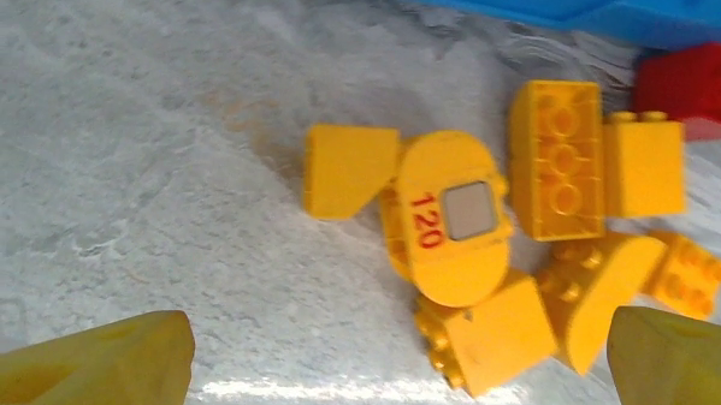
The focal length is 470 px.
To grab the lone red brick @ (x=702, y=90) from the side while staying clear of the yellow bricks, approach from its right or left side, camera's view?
Right
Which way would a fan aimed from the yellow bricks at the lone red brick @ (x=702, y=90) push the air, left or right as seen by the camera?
Right
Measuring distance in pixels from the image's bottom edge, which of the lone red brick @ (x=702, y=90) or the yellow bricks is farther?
The lone red brick
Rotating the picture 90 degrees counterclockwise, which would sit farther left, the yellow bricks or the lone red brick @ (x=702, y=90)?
The lone red brick
